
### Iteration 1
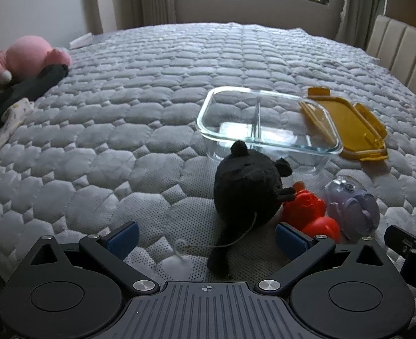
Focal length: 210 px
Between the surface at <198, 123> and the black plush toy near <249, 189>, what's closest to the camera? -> Of the surface at <198, 123> and the black plush toy near <249, 189>, the shallower in depth is the black plush toy near <249, 189>.
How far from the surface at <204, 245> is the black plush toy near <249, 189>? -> distance from the black plush toy near <249, 189> to the surface at <204, 245> is roughly 0.076 meters
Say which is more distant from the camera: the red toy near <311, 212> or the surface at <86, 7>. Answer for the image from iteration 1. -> Of the red toy near <311, 212> and the surface at <86, 7>, the one with the larger depth is the surface at <86, 7>.
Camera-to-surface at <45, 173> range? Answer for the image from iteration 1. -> The photo places the surface at <45, 173> at a depth of 0.274 meters.

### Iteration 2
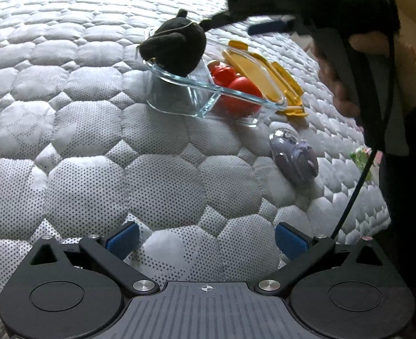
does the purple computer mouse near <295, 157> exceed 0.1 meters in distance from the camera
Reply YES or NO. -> YES
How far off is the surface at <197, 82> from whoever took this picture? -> In camera coordinates, the surface at <197, 82> has a depth of 0.192 meters.
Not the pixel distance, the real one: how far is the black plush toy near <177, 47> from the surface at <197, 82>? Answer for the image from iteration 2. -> The black plush toy near <177, 47> and the surface at <197, 82> are 0.048 meters apart.
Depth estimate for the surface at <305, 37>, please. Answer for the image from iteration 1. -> The camera is separated from the surface at <305, 37> by 0.899 meters.
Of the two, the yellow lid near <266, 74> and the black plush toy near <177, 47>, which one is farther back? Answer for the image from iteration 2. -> Of the yellow lid near <266, 74> and the black plush toy near <177, 47>, the more distant from the viewpoint is the yellow lid.
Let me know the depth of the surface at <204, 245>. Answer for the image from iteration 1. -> The surface at <204, 245> lies at roughly 0.208 meters from the camera.
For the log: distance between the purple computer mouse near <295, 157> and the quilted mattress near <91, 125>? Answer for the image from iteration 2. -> The vector from the purple computer mouse near <295, 157> to the quilted mattress near <91, 125> has a length of 0.237 meters.
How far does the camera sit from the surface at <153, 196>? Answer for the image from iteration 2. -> The camera is separated from the surface at <153, 196> by 0.172 meters.
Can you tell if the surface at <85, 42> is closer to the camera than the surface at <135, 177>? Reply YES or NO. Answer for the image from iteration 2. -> NO
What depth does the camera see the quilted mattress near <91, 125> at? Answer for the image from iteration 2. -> The camera's distance to the quilted mattress near <91, 125> comes out to 0.179 meters.
